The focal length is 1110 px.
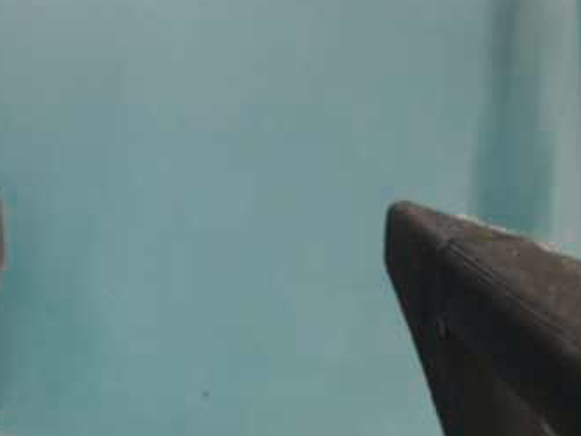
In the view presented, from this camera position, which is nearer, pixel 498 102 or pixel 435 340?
pixel 435 340

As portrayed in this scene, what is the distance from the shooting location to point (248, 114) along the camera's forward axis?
27.6 cm

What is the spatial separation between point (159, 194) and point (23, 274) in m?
0.038

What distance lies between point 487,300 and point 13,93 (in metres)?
0.171

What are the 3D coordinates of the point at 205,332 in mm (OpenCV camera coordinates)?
(-20, 26, 256)

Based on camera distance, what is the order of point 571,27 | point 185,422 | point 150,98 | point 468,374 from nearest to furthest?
point 468,374
point 185,422
point 150,98
point 571,27

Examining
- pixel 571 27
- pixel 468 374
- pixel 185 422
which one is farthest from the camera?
pixel 571 27

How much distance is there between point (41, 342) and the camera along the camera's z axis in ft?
0.820

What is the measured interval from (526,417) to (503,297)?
20 millimetres

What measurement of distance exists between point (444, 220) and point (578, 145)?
144mm

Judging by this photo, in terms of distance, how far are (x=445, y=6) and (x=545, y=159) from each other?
0.048 meters

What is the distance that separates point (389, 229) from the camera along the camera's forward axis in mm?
167

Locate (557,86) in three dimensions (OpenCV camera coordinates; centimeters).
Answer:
(6.8, -3.4, 29.0)

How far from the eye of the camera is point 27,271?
25.5 cm

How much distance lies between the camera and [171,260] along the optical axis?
26.1cm

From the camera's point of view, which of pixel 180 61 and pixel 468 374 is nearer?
pixel 468 374

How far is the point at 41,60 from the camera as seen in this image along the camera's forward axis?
27.3cm

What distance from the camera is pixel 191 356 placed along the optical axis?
0.254m

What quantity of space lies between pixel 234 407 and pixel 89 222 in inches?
2.17

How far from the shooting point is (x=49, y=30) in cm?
27.6

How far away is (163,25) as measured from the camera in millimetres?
281

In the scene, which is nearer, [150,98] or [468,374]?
[468,374]

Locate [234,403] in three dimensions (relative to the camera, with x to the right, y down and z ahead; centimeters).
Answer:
(-1.3, 4.2, 25.2)
